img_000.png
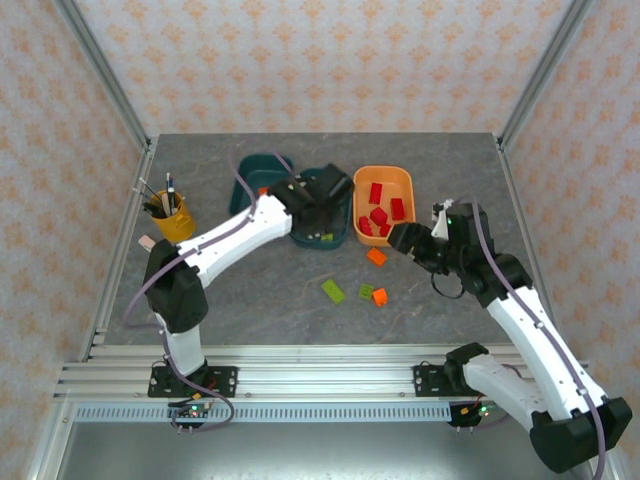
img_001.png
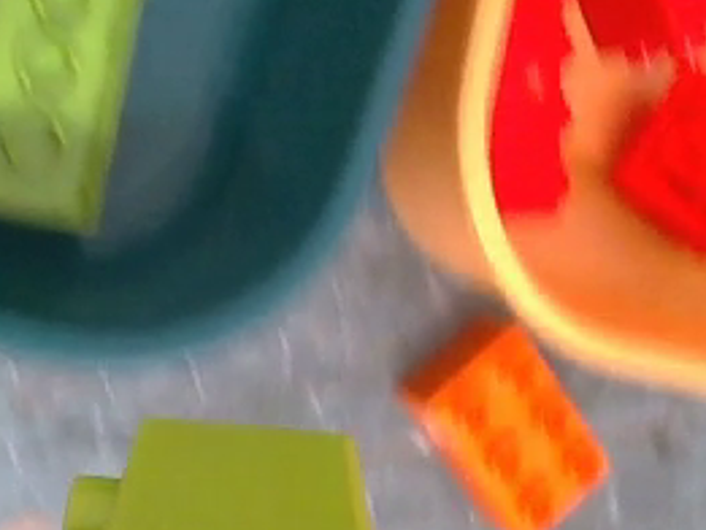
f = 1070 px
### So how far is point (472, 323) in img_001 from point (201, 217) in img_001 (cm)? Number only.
8.6

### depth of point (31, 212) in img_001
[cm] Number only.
22.1

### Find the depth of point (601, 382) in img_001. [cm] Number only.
31.1

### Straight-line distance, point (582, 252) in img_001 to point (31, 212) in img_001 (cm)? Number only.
14.9

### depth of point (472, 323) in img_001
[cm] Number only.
29.0

